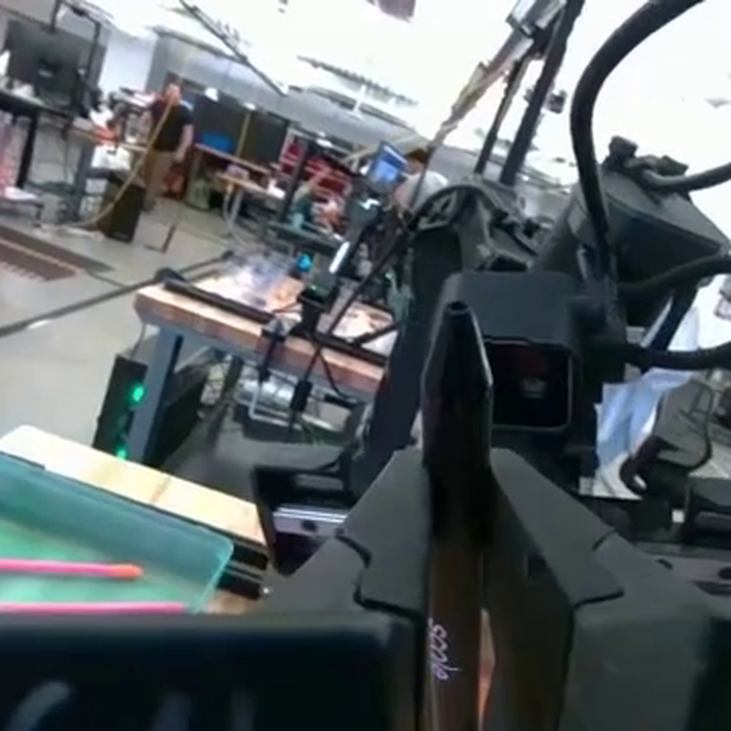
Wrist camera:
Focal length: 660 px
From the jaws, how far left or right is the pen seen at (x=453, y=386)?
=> To line the gripper up with the pen seen at (x=453, y=386), it needs to move 0.002 m to the left.
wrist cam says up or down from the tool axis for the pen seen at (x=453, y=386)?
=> Judging by the wrist camera, the tool tip reaches alignment with the pen seen at (x=453, y=386) by moving up.
